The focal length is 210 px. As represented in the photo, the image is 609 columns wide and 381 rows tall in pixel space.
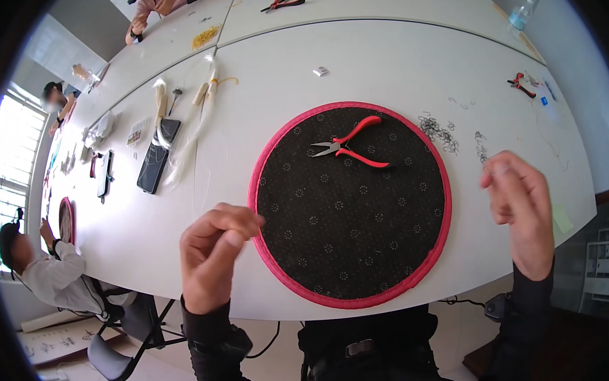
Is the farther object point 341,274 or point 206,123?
point 206,123

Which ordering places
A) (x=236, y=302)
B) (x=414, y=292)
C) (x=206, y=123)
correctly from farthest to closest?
(x=206, y=123)
(x=236, y=302)
(x=414, y=292)

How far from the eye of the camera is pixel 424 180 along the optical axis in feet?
0.89

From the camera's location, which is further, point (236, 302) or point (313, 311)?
point (236, 302)

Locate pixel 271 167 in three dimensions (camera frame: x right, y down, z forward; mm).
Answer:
(-49, -34, 309)

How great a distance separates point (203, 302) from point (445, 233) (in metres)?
0.31

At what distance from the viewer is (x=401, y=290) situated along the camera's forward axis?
24.2 cm

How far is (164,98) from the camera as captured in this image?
412 mm

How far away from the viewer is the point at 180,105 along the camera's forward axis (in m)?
0.40

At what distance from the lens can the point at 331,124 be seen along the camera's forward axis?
1.012ft

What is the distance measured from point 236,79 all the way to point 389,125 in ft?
1.04

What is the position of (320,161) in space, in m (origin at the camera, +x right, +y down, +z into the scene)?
(0.022, -0.042, 0.301)

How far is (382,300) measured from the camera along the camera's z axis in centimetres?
24.5

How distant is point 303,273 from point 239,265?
9.8 centimetres

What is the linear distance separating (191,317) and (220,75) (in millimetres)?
454

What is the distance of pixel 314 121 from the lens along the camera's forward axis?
314mm

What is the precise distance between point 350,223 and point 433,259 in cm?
13.3

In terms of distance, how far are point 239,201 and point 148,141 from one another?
0.32 m

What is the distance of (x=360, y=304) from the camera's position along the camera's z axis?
0.816 feet

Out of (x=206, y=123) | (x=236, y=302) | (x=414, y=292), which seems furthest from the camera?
(x=206, y=123)

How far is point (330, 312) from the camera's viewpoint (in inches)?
10.01

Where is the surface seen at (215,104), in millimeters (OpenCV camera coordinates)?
(-179, -174, 375)
